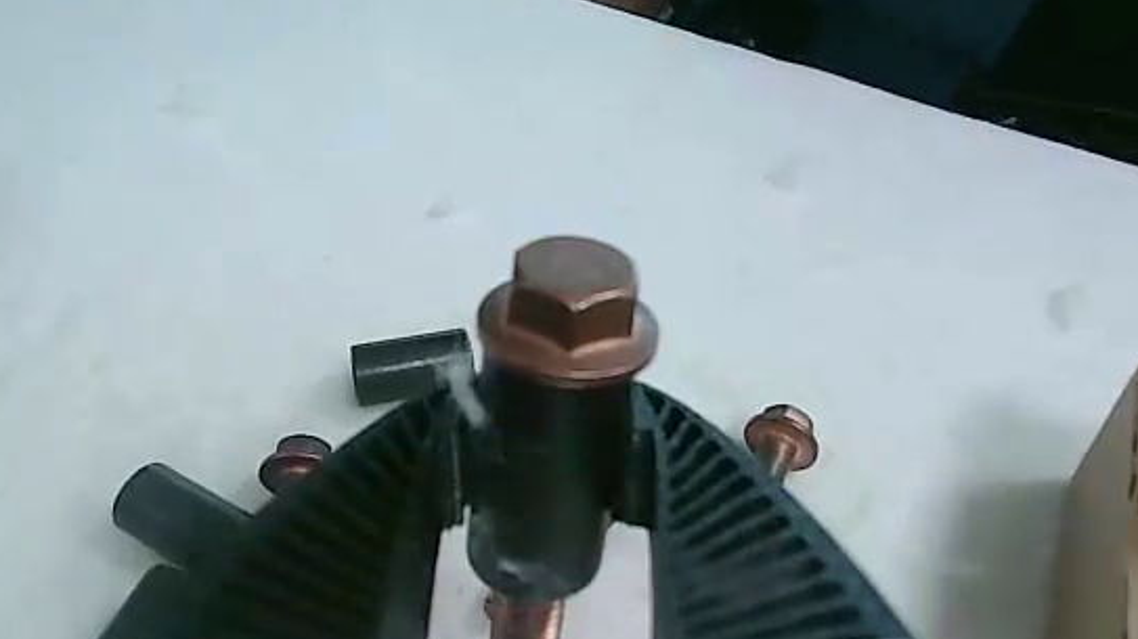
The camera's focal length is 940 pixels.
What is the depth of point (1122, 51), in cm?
63.4
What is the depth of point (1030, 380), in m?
0.310
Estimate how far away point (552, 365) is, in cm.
11.1
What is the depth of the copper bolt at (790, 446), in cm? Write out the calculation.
True span: about 1.9 cm
Endpoints: (763, 412), (806, 466)
Apparent span = sqrt((806 - 763)^2 + (466 - 412)^2) = 69 px
Distance = focal length * true span / apparent span = 940 * 1.9 / 69 = 25.9 cm
